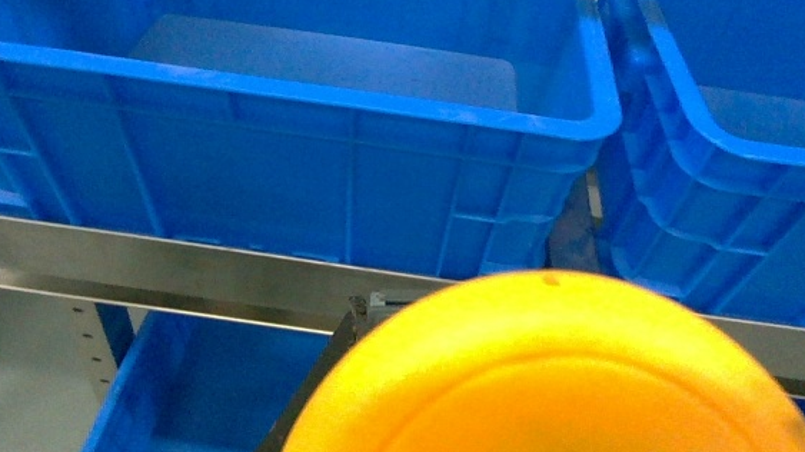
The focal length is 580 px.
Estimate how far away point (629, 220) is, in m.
0.391
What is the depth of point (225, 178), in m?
0.352
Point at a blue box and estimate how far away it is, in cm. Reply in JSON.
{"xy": [216, 55], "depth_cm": 57.6}
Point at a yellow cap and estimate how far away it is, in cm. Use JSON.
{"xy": [541, 401], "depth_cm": 7.0}
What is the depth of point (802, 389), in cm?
44.8
